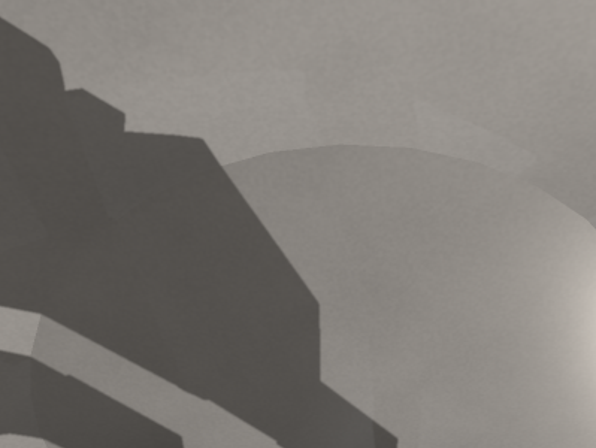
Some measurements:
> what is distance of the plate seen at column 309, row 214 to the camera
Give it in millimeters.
91 mm.
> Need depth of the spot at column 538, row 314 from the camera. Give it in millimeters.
101 mm.
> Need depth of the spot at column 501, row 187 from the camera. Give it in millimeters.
88 mm.
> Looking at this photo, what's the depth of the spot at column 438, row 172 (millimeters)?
87 mm.
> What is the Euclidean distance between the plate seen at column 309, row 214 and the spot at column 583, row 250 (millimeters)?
44 mm.
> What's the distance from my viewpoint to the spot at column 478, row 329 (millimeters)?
102 mm.
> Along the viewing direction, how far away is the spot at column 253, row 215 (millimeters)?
91 mm.
